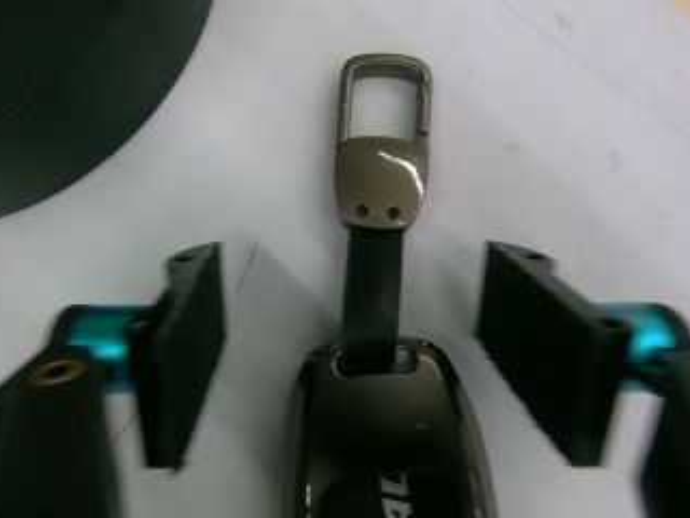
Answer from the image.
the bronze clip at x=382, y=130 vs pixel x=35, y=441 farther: The bronze clip at x=382, y=130
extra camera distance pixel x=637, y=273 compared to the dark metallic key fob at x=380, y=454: 2.5cm
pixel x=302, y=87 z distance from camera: 11.4cm
